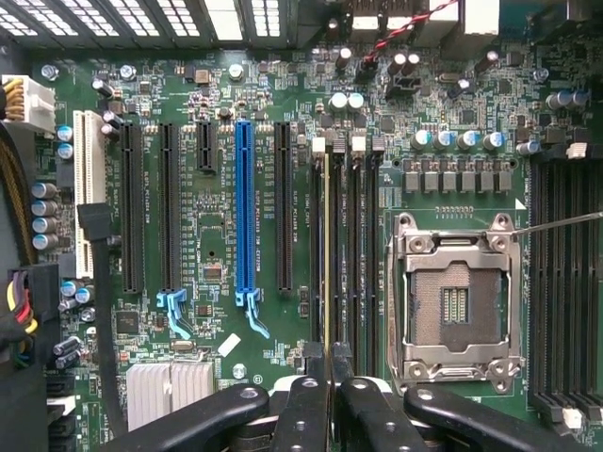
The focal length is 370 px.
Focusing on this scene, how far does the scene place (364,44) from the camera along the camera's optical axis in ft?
0.665

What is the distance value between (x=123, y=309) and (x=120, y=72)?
13.0cm

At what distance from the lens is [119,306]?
0.204 metres

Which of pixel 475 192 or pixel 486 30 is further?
pixel 475 192

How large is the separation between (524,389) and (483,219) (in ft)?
0.331

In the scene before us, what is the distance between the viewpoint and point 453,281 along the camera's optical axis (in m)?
0.206

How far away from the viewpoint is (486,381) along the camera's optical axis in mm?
210

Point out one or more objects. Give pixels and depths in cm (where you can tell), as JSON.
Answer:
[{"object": "ram", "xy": [325, 245]}, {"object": "empty processor socket", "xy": [457, 300], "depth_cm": 20.7}, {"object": "motherboard", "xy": [217, 234], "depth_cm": 20.5}]

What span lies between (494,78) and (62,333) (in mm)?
280

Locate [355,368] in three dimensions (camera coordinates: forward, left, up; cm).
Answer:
(20.4, -3.0, -7.6)

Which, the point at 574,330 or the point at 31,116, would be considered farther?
the point at 574,330

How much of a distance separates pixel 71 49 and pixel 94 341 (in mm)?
160

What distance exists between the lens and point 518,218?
209mm

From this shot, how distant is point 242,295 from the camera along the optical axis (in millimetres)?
193

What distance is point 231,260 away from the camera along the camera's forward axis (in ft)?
0.673

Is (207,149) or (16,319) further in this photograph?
(207,149)

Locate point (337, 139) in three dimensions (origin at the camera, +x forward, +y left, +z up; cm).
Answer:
(18.8, -1.9, 4.6)

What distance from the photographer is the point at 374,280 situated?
205 mm
